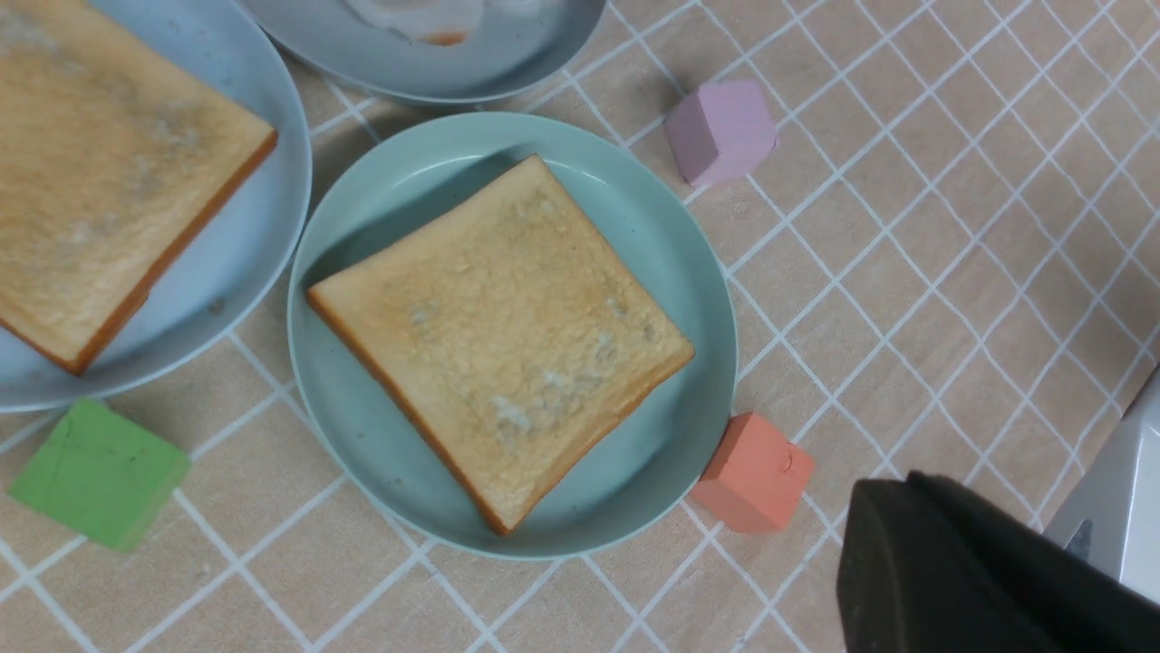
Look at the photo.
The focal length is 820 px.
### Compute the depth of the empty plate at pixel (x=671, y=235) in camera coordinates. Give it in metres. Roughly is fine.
0.38 metres.

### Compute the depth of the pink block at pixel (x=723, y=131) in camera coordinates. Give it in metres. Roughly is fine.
0.38 metres.

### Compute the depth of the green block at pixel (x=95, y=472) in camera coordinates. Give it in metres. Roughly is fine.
0.25 metres.

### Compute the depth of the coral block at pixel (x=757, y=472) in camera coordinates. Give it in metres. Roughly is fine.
0.34 metres.

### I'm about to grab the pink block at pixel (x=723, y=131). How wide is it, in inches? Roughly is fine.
2 inches.

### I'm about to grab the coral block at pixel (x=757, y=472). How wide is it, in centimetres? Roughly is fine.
4 centimetres.

